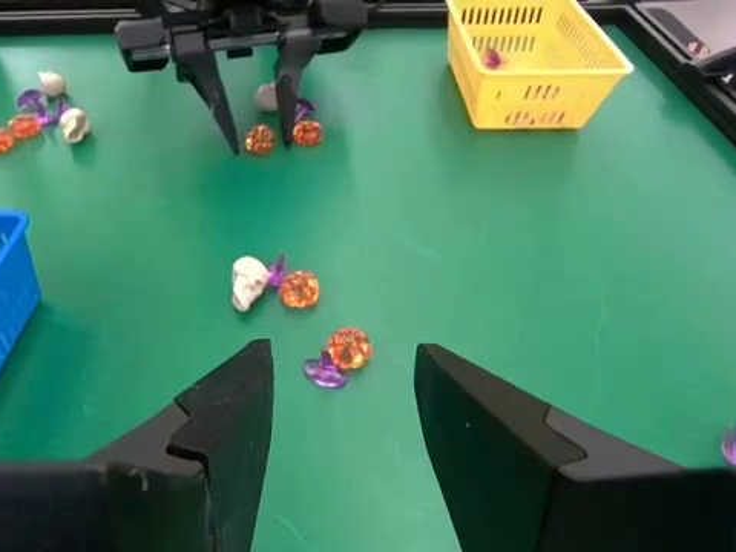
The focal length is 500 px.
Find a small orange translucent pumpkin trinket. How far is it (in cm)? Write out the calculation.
Pixel: (299, 284)
Edges: (279, 289), (319, 289)
Apparent size = 319 - 279 = 40 px
True size ≈ 2.4 cm
Depth = focal length * true size / apparent size = 500 * 2.4 / 40 = 30.0 cm
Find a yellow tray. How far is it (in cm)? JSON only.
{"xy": [534, 40], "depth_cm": 47.3}
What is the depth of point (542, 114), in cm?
39.4
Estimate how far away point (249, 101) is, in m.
0.443
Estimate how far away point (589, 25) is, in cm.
41.0
